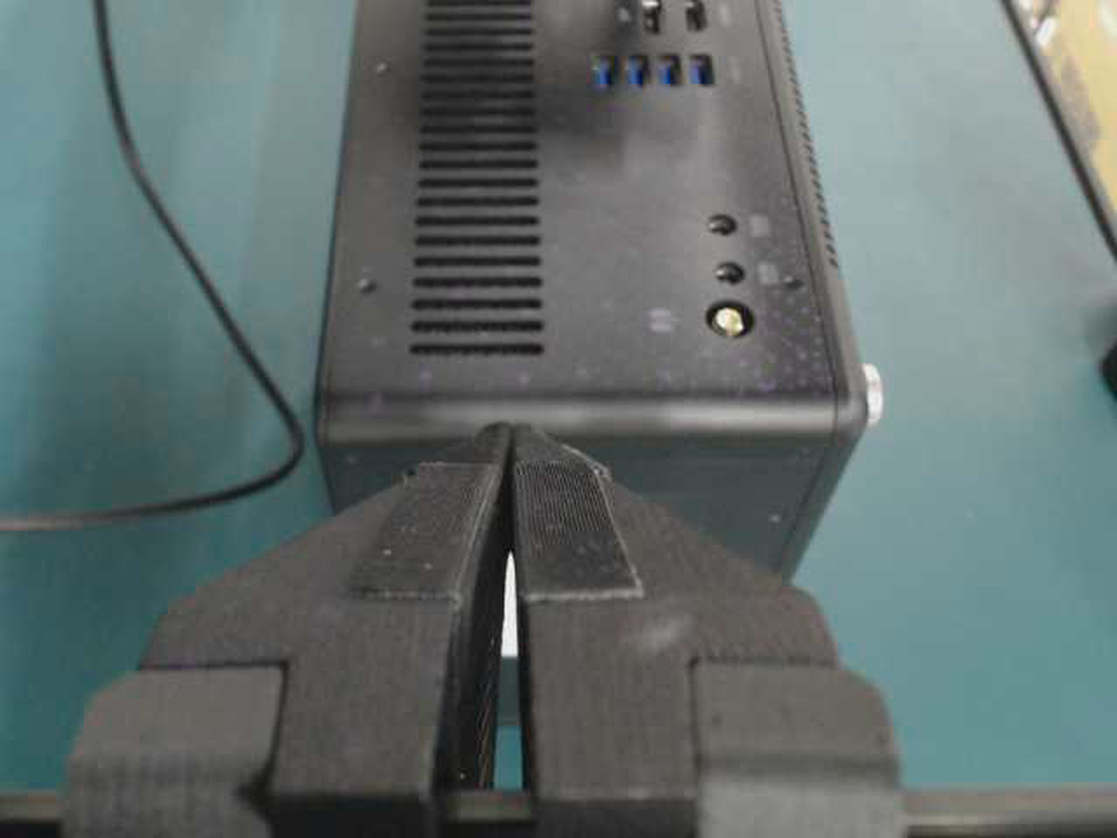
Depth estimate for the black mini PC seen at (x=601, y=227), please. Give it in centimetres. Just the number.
25.9

